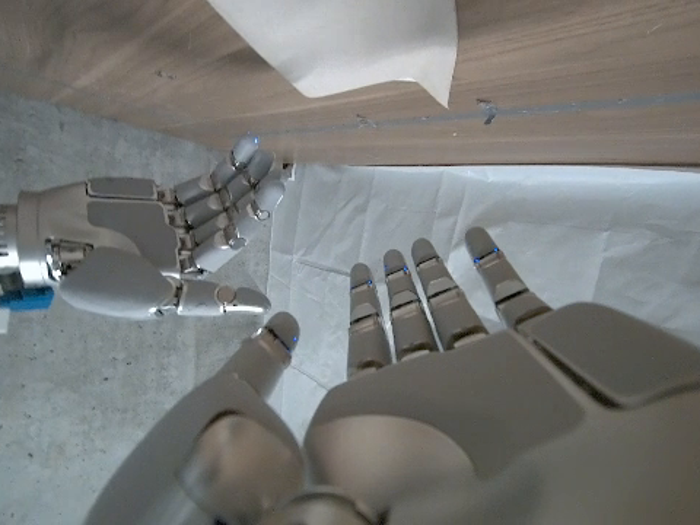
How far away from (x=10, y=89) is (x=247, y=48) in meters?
0.625

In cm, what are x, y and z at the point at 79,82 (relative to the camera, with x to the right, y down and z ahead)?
(-39.4, -24.1, 49.3)

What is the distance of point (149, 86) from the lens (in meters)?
0.456

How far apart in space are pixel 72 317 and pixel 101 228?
672 millimetres

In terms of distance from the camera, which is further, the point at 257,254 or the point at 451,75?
the point at 257,254

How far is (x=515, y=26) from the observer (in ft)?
0.653

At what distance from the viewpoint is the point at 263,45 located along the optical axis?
0.265 meters

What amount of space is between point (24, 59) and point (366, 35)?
0.478m

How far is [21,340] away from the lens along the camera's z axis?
691mm

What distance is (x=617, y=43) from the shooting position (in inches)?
7.75

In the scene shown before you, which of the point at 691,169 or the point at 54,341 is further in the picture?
the point at 54,341

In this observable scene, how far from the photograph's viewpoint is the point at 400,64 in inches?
10.39

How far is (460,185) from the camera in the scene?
0.640 metres

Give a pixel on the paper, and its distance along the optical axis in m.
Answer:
(353, 43), 0.245 m

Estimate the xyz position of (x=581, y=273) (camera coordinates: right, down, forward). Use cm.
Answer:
(34.8, 1.5, 47.7)

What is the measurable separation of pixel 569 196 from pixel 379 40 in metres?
0.421

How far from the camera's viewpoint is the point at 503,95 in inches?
11.66

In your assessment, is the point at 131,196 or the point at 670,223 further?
the point at 670,223
